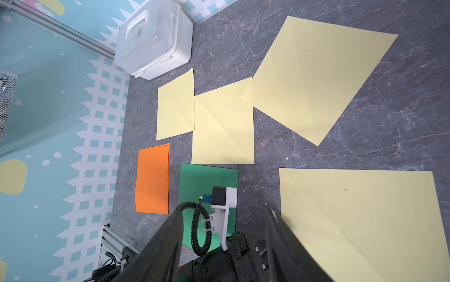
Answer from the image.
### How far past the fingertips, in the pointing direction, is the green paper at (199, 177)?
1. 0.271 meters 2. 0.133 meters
1

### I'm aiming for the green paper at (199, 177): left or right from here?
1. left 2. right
1

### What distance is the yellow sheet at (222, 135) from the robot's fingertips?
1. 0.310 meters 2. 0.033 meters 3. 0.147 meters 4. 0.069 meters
1

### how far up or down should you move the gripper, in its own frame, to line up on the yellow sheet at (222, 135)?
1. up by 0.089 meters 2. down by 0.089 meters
2

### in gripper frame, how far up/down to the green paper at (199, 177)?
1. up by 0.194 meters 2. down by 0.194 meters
2

